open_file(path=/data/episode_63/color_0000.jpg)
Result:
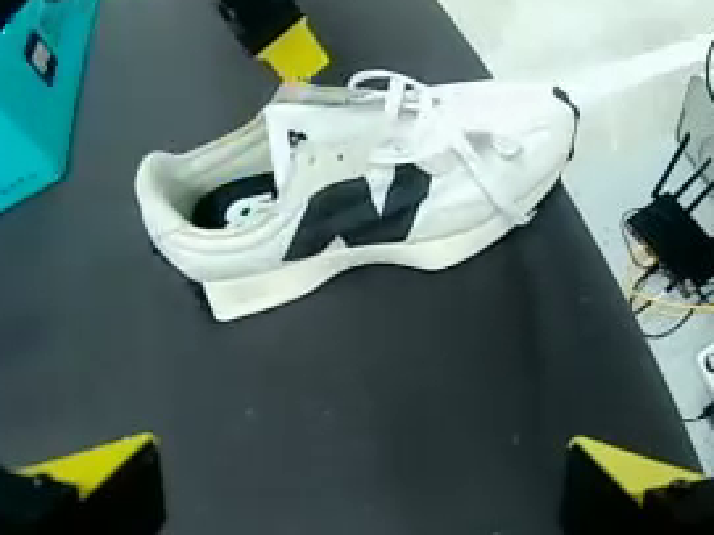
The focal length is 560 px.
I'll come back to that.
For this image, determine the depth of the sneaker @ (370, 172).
32.0 cm

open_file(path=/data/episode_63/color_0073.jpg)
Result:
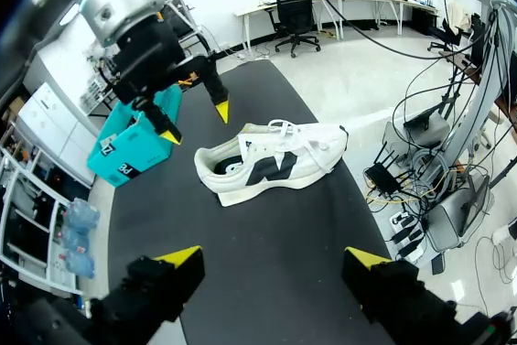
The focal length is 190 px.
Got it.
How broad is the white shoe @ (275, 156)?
11.6 cm

